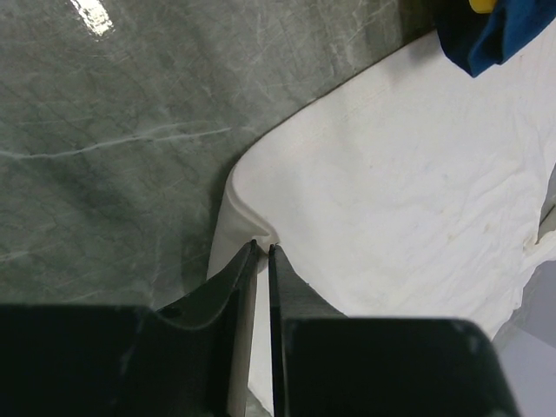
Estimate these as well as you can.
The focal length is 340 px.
Does the direction the gripper faces take it within 2 inches of the cloth at pixel column 478, row 41? True or false? false
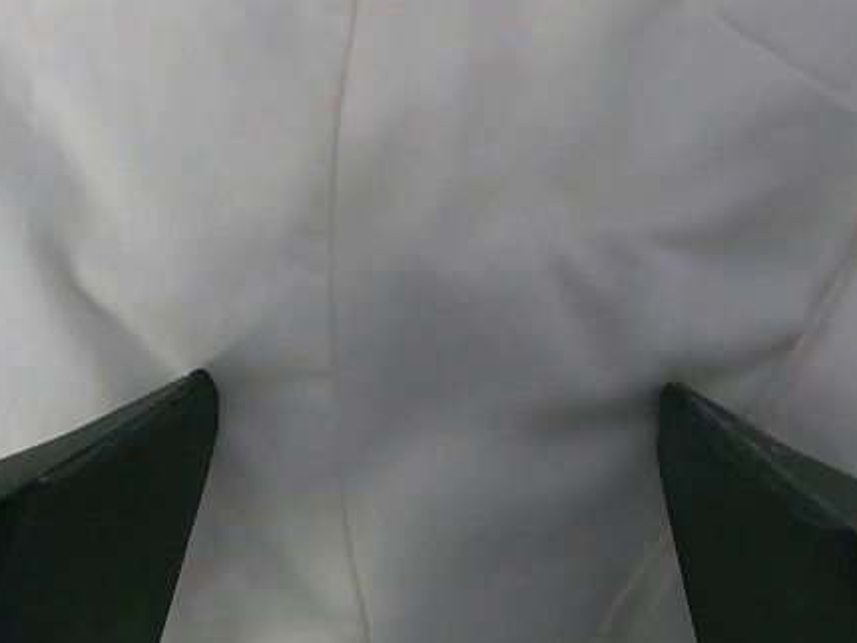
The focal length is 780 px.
Does the direction the gripper faces take it within 0.67 inches of the white cloth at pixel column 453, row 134? True or false? false
